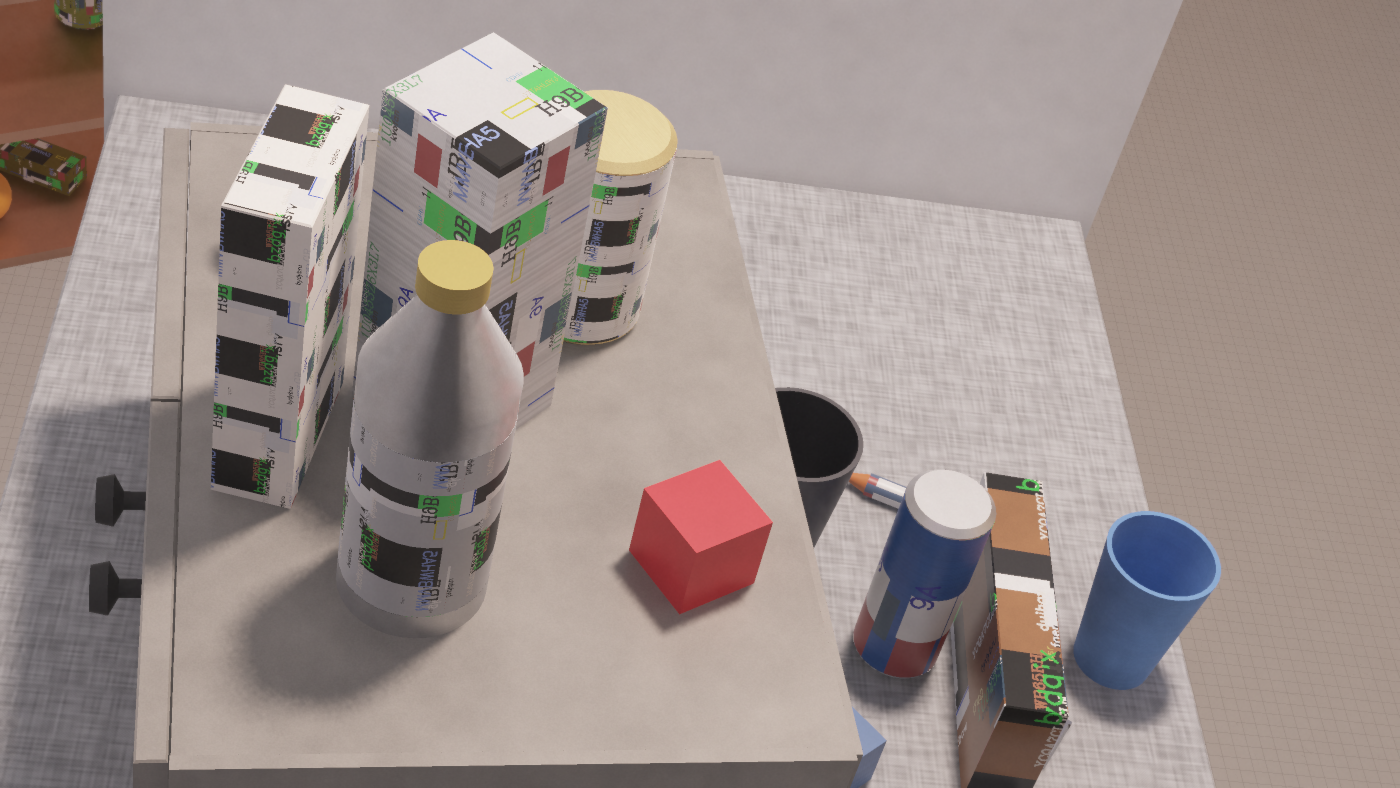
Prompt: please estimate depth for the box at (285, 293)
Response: Approx. 89.7 cm

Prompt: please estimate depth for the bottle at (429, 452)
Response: Approx. 86.5 cm

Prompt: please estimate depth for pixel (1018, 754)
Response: Approx. 117.8 cm

